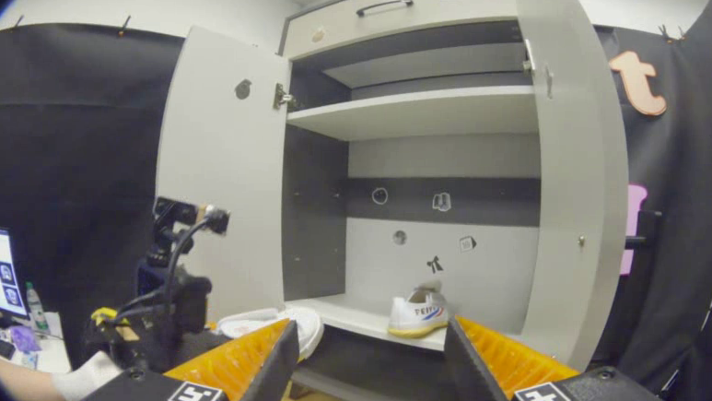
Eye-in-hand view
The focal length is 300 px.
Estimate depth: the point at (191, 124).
40 cm

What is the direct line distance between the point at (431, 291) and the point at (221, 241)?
40 cm

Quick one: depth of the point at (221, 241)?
46 cm

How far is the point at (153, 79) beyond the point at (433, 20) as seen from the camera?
50 cm

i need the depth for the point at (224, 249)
47 cm

